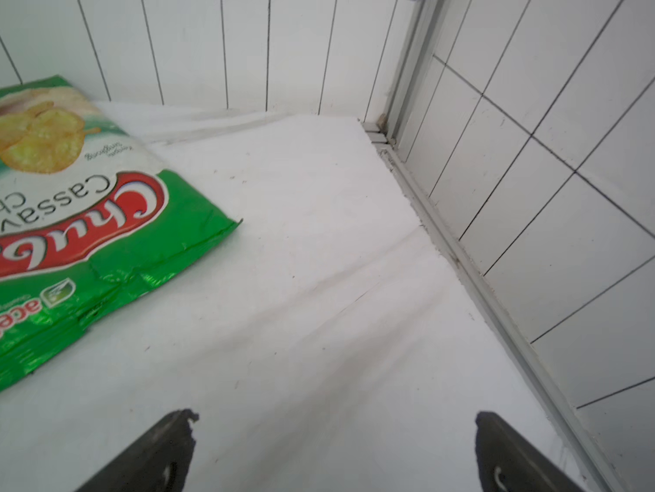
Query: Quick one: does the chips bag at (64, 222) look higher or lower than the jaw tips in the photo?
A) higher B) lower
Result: A
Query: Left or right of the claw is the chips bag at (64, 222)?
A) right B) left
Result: B
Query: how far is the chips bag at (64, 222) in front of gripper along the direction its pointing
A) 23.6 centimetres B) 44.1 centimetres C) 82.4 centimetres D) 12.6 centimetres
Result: D
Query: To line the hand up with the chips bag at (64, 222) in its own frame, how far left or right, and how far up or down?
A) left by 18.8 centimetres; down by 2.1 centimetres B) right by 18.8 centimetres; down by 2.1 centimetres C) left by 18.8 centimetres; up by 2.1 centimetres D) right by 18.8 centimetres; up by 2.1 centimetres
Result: C
